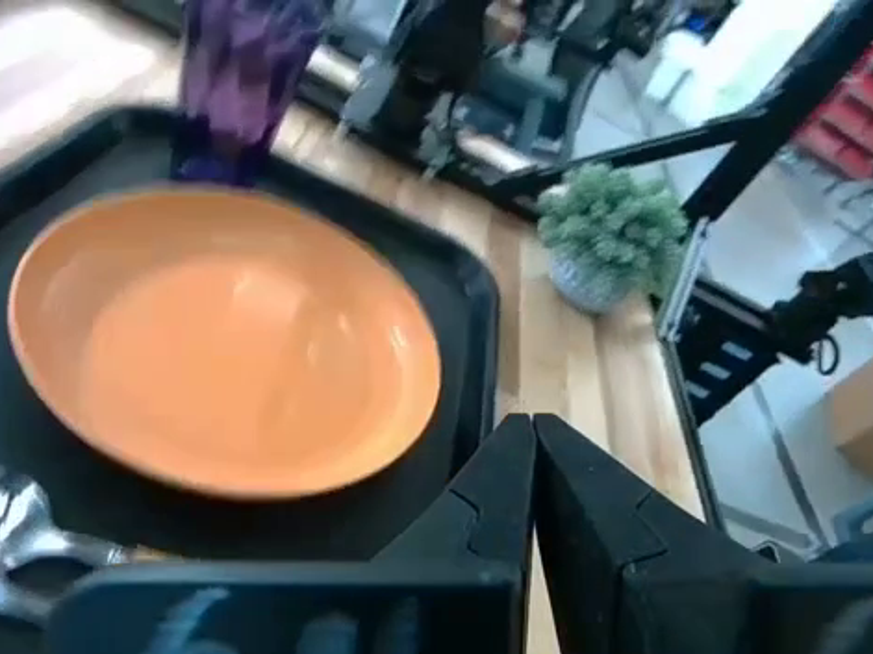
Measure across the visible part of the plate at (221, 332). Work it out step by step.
Physical size ≈ 24.6 cm
Edges: (16, 272), (432, 411)
Size in the image = √((432 − 16)² + (411 − 272)²) = 439 px
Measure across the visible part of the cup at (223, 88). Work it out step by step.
Physical size ≈ 7.9 cm
Edges: (182, 86), (295, 94)
Size in the image = √((295 − 182)² + (94 − 86)²) = 113 px
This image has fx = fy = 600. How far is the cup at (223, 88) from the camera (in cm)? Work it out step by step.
Depth = focal length × physical size ÷ size in the image = 600 × 7.9 ÷ 113 = 41.9 cm
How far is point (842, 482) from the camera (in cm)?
263.8
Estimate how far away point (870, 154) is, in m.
4.817
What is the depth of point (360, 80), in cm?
71.7
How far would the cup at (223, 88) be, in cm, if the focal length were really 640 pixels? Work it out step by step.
Depth = focal length × physical size ÷ size in the image = 640 × 7.9 ÷ 113 = 44.7 cm
